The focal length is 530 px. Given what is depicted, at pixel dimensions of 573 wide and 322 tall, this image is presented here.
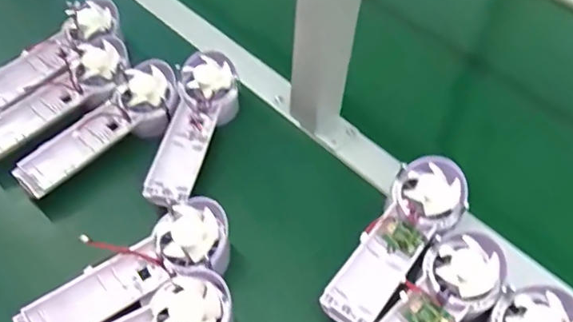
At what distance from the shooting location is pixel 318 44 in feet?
1.650

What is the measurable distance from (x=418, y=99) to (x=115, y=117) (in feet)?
1.382

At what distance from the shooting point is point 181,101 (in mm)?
536

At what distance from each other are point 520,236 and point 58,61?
0.914 meters

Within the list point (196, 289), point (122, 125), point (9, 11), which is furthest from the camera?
point (9, 11)

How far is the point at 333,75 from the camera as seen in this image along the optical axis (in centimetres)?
52.5

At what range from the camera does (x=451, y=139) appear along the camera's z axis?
104.2 centimetres

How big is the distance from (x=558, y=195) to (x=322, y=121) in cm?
68.2

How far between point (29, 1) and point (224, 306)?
0.665m

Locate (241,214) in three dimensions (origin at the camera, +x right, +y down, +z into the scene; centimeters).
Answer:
(-5.1, 6.0, 59.5)

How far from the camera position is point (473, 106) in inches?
38.80

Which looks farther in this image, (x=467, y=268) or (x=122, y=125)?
(x=122, y=125)

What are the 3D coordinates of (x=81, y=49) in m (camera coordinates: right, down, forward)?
(-0.211, -0.114, 0.546)

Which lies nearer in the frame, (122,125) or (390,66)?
(122,125)

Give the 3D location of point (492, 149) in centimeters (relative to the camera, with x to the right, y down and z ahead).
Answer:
(39.6, -2.3, 102.5)

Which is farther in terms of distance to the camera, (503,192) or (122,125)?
(503,192)

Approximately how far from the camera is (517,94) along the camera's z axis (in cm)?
95.7

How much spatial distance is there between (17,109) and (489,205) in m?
0.887

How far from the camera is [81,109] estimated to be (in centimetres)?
52.5

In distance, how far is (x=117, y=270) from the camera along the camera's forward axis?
0.427 meters

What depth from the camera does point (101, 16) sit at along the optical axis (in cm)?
57.6

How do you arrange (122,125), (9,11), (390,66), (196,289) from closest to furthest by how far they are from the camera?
(196,289), (122,125), (390,66), (9,11)

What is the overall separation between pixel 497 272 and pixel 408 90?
354 millimetres
